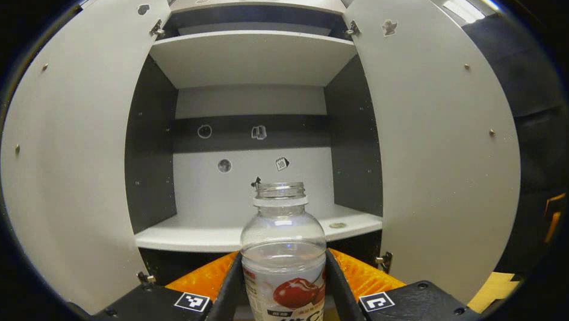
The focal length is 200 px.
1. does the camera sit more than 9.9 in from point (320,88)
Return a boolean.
true
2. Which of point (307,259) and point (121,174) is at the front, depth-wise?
point (307,259)
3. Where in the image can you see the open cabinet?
(223,230)
